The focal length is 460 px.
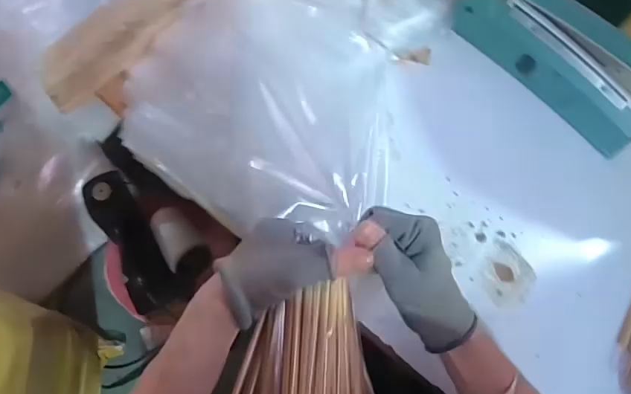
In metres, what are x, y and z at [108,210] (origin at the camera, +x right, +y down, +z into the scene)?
(-0.304, 0.017, 0.621)

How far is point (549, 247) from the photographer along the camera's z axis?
19.62 inches

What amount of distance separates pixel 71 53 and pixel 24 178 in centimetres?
51.2

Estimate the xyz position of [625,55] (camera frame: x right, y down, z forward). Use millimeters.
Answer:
(397, -184, 463)

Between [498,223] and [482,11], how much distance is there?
275mm

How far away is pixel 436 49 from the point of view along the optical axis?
0.56m

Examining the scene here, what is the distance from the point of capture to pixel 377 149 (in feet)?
1.43

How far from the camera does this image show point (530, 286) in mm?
476

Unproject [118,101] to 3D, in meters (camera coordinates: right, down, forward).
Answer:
(-0.214, -0.107, 0.461)

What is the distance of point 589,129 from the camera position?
555 mm

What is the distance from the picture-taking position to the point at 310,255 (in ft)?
1.02

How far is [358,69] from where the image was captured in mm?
461

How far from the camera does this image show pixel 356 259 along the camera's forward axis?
0.32 meters

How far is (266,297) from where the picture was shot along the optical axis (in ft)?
1.01

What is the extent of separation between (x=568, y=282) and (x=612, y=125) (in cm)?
23.0
